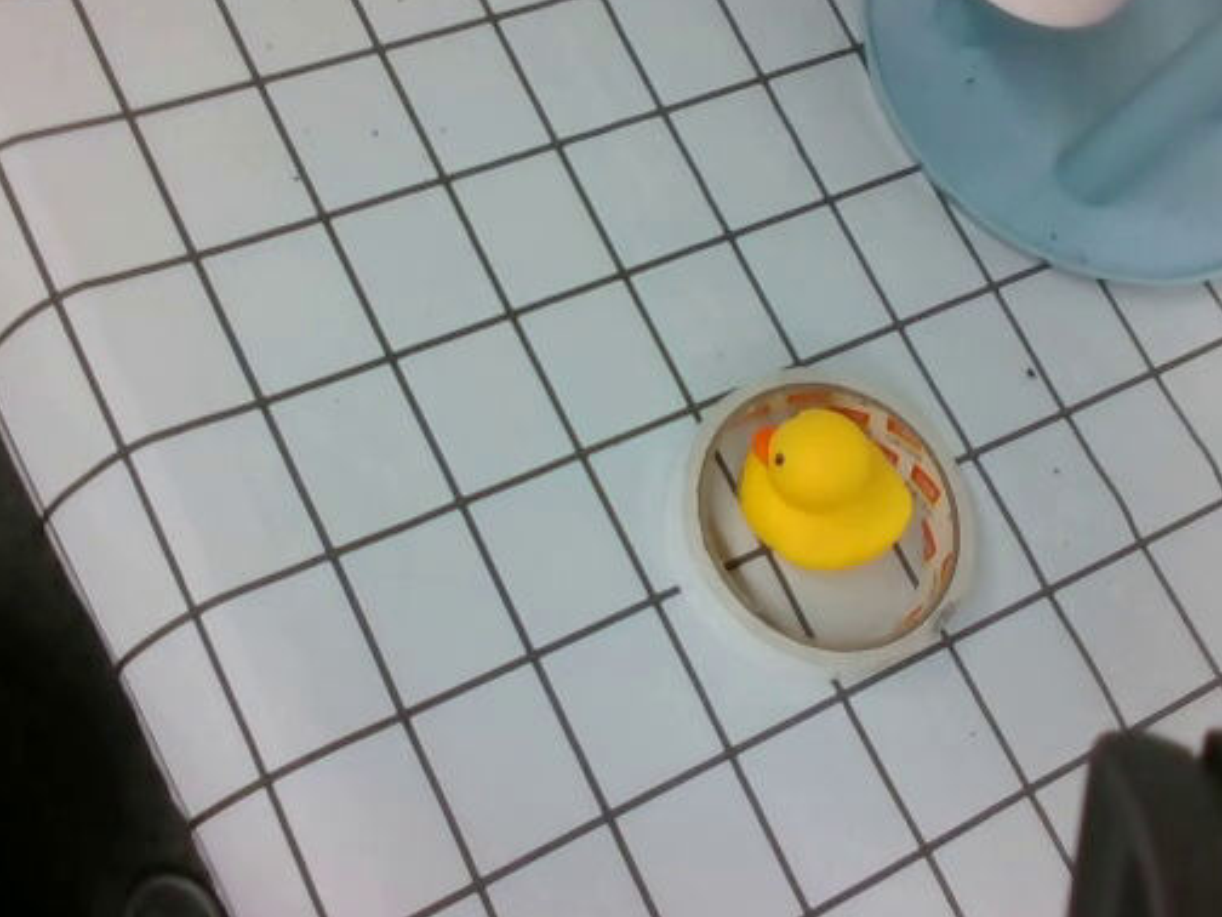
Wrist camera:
Prompt: will need to grip the yellow duck, how wide is it
Reply in plain English.
Response: Roughly 0.044 m.

Prompt: How far does the yellow duck lie from the point of view of this shot? Reply in plain English.
Response: About 0.411 m from the camera.

